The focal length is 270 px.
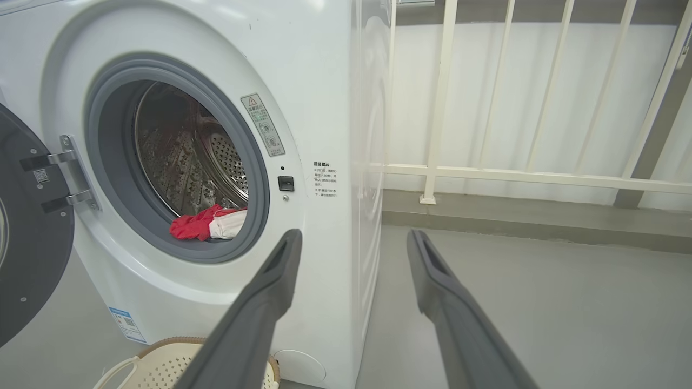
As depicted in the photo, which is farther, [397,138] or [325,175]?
[397,138]

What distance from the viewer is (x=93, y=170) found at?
43.9 centimetres

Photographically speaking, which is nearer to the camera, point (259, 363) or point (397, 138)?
point (259, 363)

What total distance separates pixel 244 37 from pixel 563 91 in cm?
118.2

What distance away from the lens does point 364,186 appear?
40.2 centimetres

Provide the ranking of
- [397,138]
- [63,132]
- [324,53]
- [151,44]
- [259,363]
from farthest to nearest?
[397,138], [63,132], [151,44], [324,53], [259,363]

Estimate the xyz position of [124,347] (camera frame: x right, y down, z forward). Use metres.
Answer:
(-0.555, 0.396, 0.639)

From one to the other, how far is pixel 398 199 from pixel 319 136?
3.127 ft

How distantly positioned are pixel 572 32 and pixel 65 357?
1.831m

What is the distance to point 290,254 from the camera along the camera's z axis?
85 mm

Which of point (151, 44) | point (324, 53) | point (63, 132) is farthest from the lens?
point (63, 132)

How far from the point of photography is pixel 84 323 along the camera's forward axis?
71.2 cm

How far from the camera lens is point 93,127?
1.325 ft

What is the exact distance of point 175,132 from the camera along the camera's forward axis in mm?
657

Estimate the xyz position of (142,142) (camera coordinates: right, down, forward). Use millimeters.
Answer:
(-392, -95, 508)

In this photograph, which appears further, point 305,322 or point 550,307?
point 550,307

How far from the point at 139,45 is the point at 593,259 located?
1321 millimetres

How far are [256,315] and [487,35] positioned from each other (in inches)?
47.72

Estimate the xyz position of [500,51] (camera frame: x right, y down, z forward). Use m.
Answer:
(0.577, -0.512, 0.944)

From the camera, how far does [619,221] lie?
0.991 metres

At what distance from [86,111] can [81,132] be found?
0.044m

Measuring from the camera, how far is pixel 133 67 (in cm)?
34.6

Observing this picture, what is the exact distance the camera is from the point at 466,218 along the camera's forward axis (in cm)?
108.2
